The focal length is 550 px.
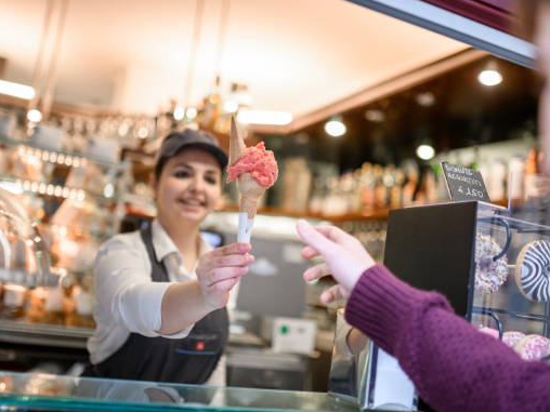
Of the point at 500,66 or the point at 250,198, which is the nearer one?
the point at 250,198

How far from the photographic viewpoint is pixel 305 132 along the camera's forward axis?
5.88 metres

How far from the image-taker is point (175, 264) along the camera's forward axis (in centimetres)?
198

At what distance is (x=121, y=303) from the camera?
5.04 feet

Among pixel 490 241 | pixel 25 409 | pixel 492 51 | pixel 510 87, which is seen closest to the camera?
pixel 25 409

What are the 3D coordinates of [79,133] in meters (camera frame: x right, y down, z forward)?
(-1.66, -0.61, 4.65)

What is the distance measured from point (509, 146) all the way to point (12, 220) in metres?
4.03

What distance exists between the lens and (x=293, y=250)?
462 centimetres

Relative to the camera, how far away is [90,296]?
3.07m

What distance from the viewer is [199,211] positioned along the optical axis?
202 cm

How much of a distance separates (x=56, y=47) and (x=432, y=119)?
11.1 feet

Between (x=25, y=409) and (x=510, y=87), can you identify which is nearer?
(x=25, y=409)

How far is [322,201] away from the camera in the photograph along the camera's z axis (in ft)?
20.1

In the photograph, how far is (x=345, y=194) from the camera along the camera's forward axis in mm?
5832

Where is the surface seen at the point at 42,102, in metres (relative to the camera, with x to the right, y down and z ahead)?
(-2.64, -1.18, 6.24)

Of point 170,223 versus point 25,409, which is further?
point 170,223

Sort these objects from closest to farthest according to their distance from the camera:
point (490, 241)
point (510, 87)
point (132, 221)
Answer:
point (490, 241) → point (132, 221) → point (510, 87)

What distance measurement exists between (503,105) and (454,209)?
3.28m

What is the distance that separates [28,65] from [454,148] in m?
4.28

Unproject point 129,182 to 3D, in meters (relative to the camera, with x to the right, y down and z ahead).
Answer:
(-0.92, -0.15, 3.47)

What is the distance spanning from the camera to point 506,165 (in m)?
4.11

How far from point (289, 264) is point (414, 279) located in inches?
132

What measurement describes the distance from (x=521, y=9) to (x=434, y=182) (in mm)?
4035
